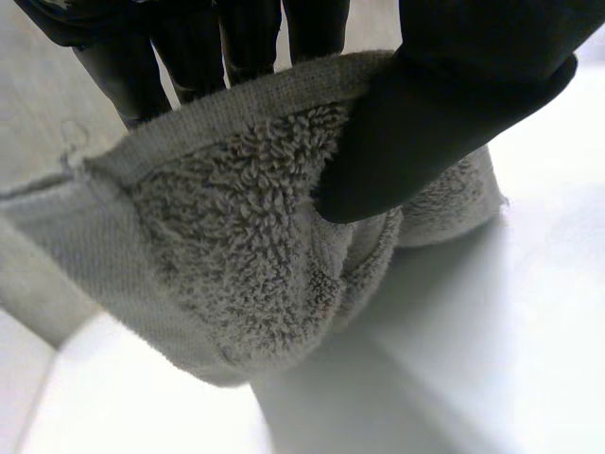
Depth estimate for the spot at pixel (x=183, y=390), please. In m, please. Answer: Maybe 0.358m.
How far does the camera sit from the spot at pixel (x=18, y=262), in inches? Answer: Estimated at 24.2in.
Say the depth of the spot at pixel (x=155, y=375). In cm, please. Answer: Roughly 40.9cm from the viewpoint.
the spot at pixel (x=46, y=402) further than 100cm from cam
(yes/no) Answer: No.
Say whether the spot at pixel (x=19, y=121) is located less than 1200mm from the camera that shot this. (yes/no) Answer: Yes.
